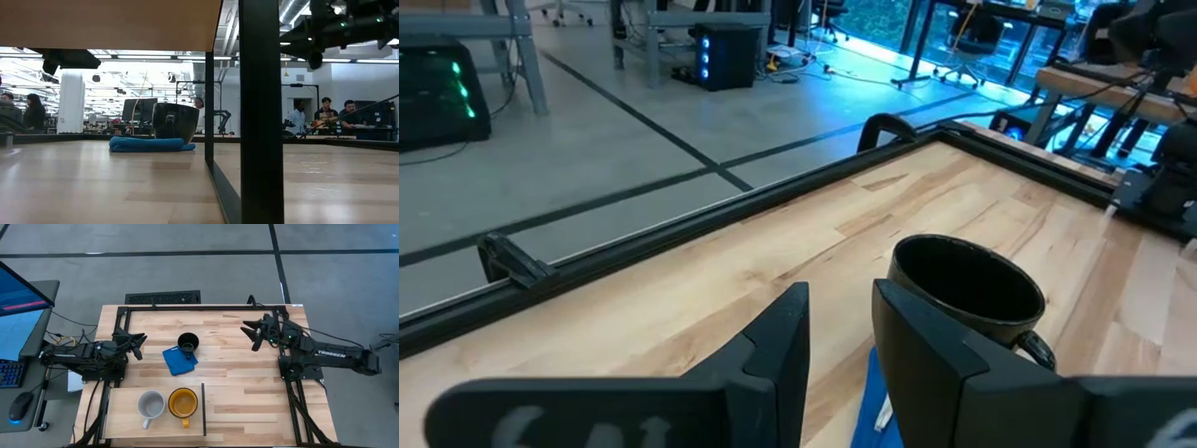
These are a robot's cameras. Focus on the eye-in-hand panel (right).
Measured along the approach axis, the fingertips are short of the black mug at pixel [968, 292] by 0.212 m.
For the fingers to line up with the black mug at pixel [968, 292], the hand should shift 0.132 m right.
